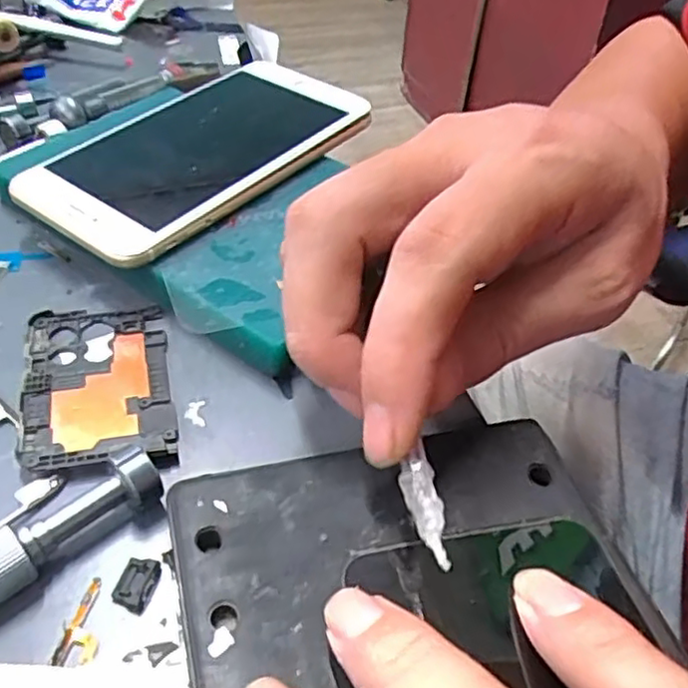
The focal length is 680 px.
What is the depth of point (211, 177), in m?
0.287
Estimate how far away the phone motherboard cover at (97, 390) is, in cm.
22.6
